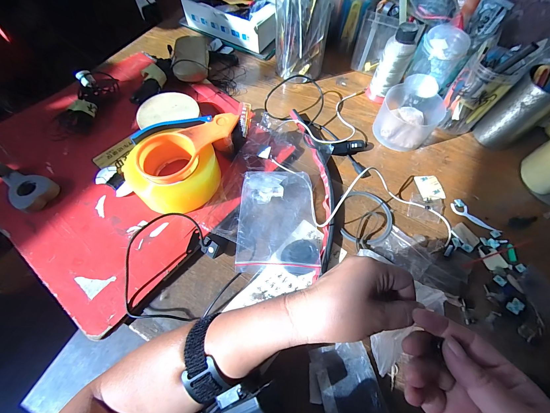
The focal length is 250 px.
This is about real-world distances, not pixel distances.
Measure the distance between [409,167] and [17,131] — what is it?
2.731 ft

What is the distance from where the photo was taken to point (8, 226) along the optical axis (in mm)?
362

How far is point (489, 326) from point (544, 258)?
0.139m

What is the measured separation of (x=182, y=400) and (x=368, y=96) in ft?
1.806

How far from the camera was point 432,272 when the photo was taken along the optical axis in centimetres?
33.0

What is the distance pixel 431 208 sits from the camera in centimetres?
37.8

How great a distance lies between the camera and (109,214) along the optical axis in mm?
354

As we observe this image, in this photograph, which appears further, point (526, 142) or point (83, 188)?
point (526, 142)

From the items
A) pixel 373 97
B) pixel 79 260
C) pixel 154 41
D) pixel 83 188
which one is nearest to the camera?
pixel 79 260

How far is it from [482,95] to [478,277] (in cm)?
27.5

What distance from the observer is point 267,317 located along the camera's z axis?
210 millimetres

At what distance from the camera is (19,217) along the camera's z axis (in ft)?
1.197

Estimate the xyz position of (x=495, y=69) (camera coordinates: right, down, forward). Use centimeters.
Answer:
(31.3, -19.4, 35.5)

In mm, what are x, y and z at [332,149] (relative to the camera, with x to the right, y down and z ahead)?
(94, -93, 406)

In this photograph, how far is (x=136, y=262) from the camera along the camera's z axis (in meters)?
0.325

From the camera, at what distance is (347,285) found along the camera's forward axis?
0.659ft

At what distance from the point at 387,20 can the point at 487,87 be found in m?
0.198

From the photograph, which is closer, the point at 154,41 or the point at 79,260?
the point at 79,260

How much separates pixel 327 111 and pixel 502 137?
0.973 feet

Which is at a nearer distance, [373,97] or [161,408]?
[161,408]

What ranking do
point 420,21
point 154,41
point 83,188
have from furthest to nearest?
point 154,41, point 420,21, point 83,188

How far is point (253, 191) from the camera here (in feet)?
1.205

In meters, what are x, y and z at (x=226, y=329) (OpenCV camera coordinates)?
(-0.041, 0.106, 0.216)
